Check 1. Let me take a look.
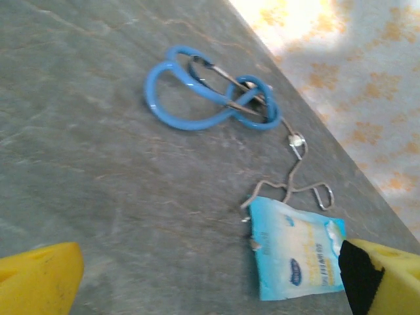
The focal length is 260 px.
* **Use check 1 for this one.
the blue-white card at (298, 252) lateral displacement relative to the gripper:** 0.089 m right
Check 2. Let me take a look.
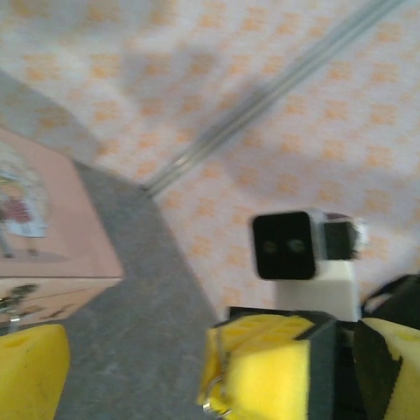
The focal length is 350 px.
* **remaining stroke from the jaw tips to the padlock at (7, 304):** 0.133 m
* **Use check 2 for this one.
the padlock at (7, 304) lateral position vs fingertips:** 0.158 m left
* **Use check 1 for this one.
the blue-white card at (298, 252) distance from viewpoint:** 0.255 m
